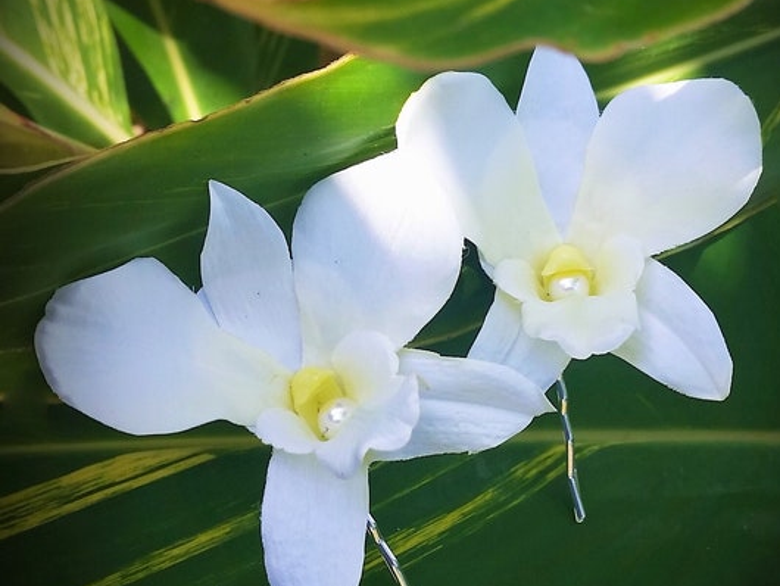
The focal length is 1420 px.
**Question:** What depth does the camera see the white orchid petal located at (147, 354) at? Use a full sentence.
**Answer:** From where the picture was taken, the white orchid petal located at (147, 354) is about 19.4 cm away.

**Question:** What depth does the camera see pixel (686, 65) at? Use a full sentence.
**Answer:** From where the picture was taken, pixel (686, 65) is about 21.9 cm away.

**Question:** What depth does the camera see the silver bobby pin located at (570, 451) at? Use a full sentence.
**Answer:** From where the picture was taken, the silver bobby pin located at (570, 451) is about 22.8 cm away.

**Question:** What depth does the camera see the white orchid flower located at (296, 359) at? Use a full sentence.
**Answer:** From where the picture was taken, the white orchid flower located at (296, 359) is about 20.0 cm away.

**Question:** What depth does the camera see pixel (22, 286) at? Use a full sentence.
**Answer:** From where the picture was taken, pixel (22, 286) is about 19.5 cm away.

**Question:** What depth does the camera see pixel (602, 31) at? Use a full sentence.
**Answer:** From where the picture was taken, pixel (602, 31) is about 19.2 cm away.

